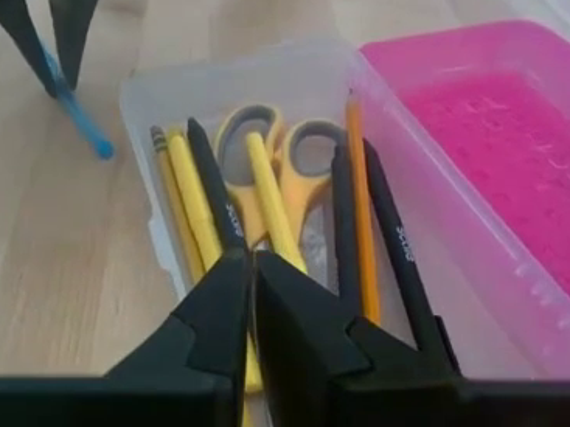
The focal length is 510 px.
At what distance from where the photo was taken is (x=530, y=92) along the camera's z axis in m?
0.341

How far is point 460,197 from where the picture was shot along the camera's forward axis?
230mm

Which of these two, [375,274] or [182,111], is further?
[182,111]

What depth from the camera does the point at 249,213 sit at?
0.782 feet

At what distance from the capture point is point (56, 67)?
0.295 m

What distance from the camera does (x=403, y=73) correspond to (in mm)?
324

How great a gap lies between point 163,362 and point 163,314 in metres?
0.157

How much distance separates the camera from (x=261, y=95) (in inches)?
11.41

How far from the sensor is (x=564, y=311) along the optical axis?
0.196 metres

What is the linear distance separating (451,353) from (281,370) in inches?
5.56

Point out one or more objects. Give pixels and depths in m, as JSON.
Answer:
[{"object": "supply box", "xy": [517, 183], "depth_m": 0.289}]

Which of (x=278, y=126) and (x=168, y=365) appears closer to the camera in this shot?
(x=168, y=365)

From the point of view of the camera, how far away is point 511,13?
0.416 metres

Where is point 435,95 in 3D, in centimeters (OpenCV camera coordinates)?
(9.2, -7.4, 33.0)

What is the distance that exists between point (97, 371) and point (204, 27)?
0.852 feet

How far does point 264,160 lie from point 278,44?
5.43 inches

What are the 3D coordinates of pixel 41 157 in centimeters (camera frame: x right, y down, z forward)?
(-13.3, -3.0, 25.9)

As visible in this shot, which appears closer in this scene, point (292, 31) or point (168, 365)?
point (168, 365)
